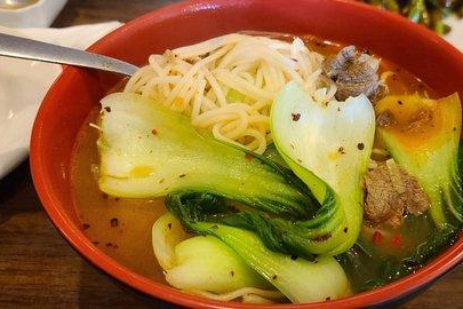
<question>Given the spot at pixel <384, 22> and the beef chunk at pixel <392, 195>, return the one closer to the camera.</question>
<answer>The beef chunk at pixel <392, 195>.</answer>
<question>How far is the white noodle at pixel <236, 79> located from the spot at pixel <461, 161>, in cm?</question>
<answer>Roughly 11.0 cm.</answer>
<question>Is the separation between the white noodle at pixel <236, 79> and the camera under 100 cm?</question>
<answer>Yes.</answer>
